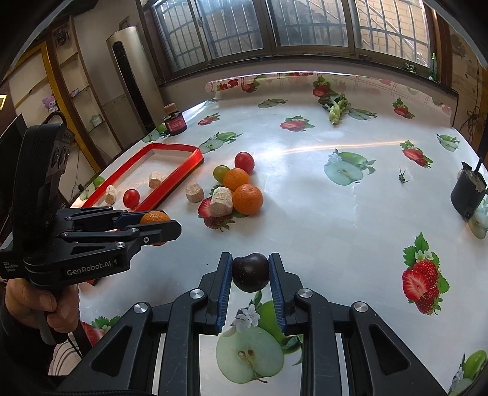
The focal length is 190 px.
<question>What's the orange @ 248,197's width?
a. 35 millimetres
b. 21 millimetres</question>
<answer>a</answer>
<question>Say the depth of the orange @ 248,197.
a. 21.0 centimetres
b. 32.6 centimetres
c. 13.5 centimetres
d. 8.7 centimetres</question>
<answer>a</answer>
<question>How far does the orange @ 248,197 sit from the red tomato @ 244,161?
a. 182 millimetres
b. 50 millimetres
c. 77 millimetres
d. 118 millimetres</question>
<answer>c</answer>
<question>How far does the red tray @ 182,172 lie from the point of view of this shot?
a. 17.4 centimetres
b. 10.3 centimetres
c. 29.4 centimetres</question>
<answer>c</answer>
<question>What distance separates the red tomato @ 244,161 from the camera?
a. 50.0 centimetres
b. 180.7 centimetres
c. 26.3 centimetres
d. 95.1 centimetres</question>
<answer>c</answer>
